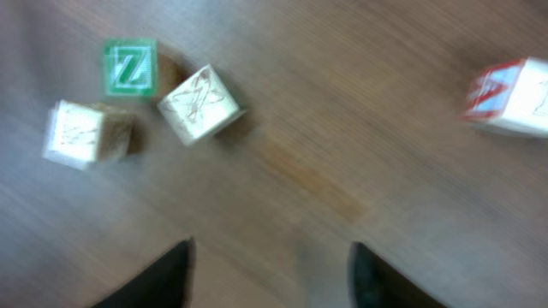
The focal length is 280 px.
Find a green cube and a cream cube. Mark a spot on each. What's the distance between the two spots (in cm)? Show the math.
Green cube: at (130, 56), depth ≈ 14.9 cm
Cream cube: at (199, 107), depth ≈ 14.9 cm
Difference in the image plane ≈ 4.6 cm
Depth difference = 14.9 − 14.9 = 0.0 cm
Distance = √(difference in the image plane² + depth difference²) = √(4.6² + 0.0²) = 4.6 cm
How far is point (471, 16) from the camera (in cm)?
15.9
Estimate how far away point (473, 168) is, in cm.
17.0
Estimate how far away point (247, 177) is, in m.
0.18
